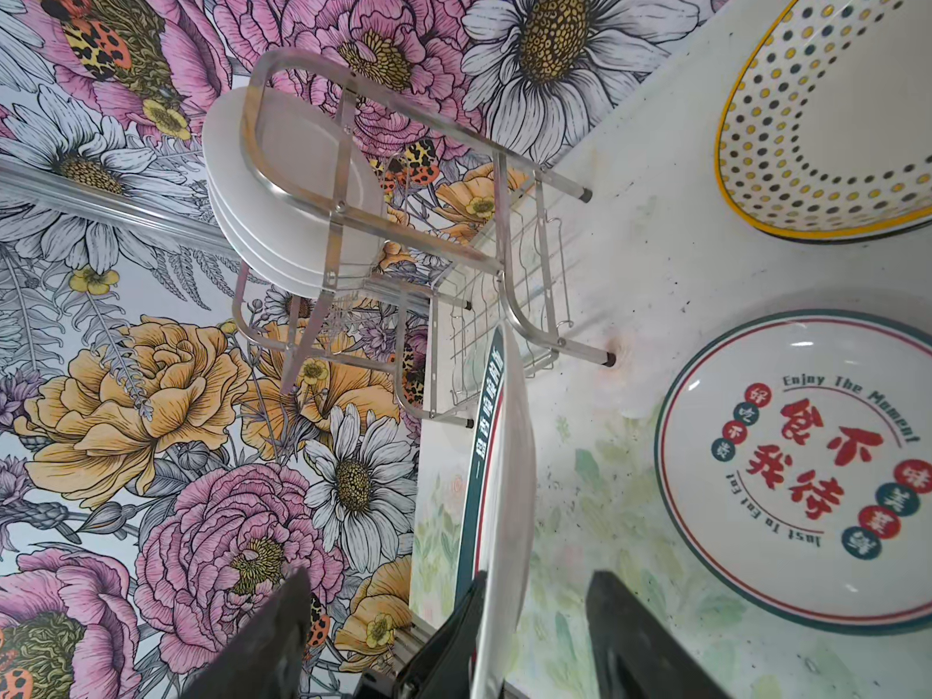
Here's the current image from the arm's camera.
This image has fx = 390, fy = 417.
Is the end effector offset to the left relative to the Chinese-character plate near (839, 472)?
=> yes
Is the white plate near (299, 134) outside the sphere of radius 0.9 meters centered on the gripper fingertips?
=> no
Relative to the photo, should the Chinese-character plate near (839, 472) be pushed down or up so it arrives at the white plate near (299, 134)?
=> up
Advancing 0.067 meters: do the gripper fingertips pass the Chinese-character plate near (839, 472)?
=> no
